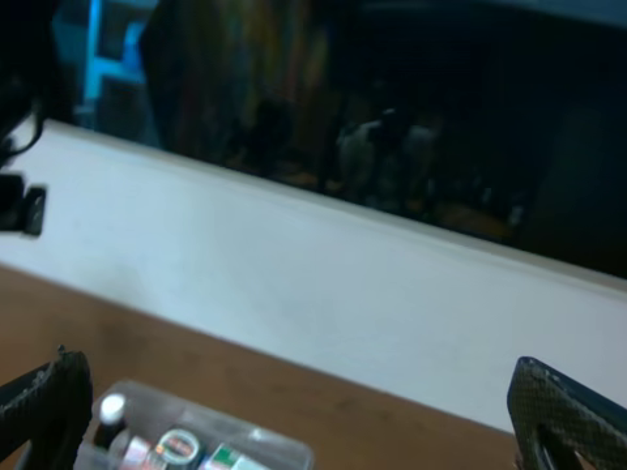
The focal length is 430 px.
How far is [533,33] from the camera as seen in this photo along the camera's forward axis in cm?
74.9

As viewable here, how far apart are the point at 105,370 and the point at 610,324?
0.97 metres

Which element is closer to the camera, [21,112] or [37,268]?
[21,112]

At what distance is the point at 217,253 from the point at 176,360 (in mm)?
239

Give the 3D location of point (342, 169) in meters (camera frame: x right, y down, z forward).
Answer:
(0.060, -0.135, 0.868)

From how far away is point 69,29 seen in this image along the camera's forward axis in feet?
2.97

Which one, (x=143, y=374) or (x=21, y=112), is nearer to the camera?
(x=21, y=112)

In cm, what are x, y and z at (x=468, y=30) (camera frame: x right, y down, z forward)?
(27.8, -36.8, 76.6)

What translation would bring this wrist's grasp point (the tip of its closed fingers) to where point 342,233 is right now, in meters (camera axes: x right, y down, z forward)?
(0.062, -0.038, 0.767)

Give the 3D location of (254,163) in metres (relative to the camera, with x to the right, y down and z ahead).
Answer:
(-0.127, -0.152, 0.901)

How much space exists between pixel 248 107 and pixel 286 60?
12.1 cm

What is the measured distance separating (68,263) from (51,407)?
1092 millimetres

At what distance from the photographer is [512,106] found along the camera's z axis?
0.78 m

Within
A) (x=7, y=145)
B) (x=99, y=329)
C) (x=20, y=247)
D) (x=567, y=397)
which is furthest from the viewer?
(x=20, y=247)

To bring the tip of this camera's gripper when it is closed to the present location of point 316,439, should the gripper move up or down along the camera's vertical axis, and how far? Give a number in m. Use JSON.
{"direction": "down", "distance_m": 0.338}

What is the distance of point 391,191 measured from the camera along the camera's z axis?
862mm

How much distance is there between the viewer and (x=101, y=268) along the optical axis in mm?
1003

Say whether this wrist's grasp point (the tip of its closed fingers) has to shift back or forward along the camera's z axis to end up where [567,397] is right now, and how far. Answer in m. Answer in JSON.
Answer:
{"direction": "back", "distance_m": 0.017}

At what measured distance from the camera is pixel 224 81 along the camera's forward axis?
2.852ft

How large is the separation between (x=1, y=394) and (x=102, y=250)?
1023 millimetres

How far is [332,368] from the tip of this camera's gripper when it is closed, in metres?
0.89

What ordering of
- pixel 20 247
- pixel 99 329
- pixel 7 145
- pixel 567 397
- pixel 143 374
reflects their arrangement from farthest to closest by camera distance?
pixel 20 247 → pixel 99 329 → pixel 143 374 → pixel 7 145 → pixel 567 397

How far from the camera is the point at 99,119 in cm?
94.6

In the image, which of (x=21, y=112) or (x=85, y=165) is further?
(x=85, y=165)

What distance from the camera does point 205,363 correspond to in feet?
2.92

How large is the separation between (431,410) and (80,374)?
37.89 inches

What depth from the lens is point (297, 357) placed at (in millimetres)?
955
